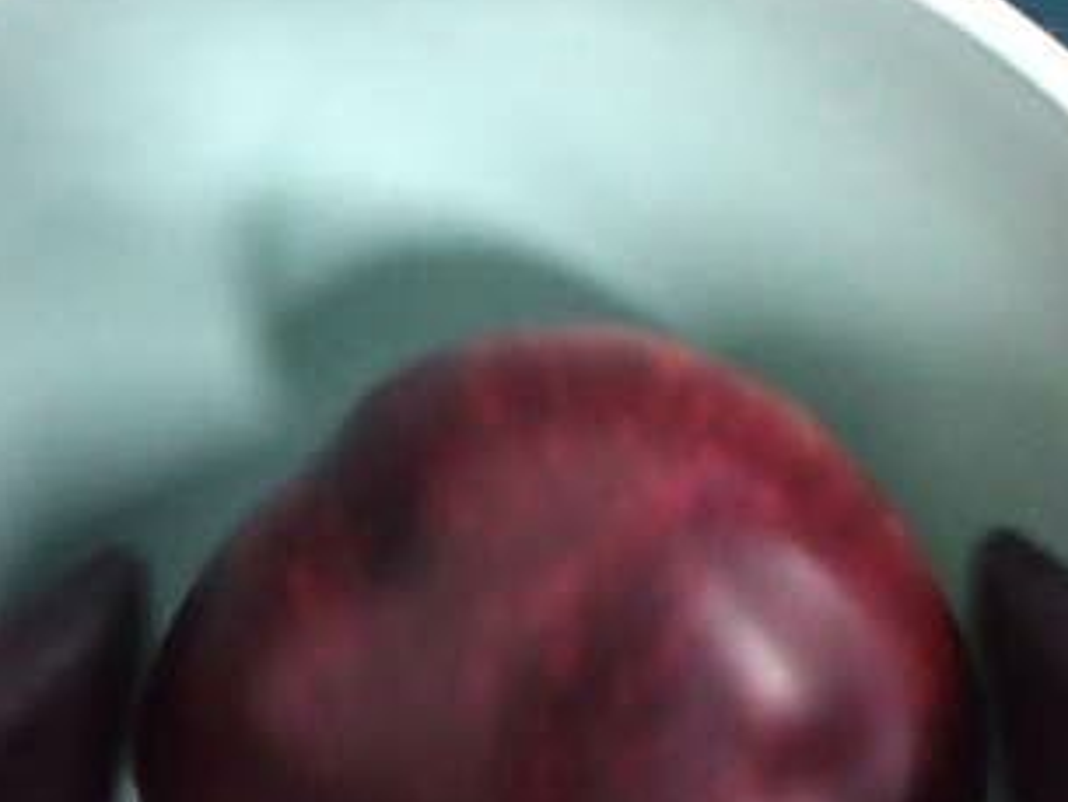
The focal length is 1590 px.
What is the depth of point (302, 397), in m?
0.160
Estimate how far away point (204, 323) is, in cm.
15.2
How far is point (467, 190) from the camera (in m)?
0.153
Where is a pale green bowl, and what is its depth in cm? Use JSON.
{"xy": [470, 61], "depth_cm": 14.2}
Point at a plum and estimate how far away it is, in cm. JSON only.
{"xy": [558, 709], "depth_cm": 9.1}
